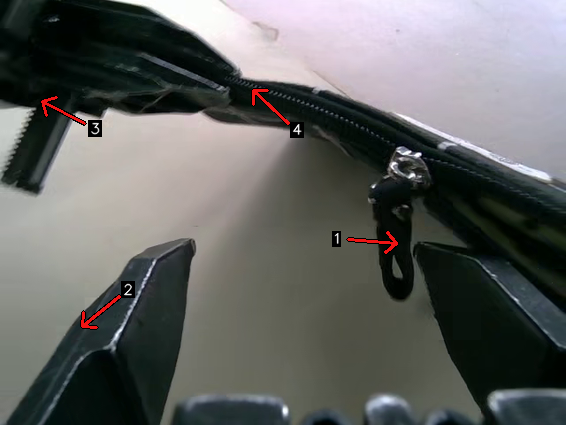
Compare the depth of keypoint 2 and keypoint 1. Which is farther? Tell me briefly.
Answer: Of keypoint 2 and keypoint 1, the more remote from the camera is keypoint 1.
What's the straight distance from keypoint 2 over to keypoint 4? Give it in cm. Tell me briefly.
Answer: The actual distance between keypoint 2 and keypoint 4 is close to 9.3cm.
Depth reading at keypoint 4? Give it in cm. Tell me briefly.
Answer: In this image, the depth of keypoint 4 is roughly 12.4cm.
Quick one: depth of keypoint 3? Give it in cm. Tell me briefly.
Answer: Keypoint 3 is at a depth of 13.6cm.
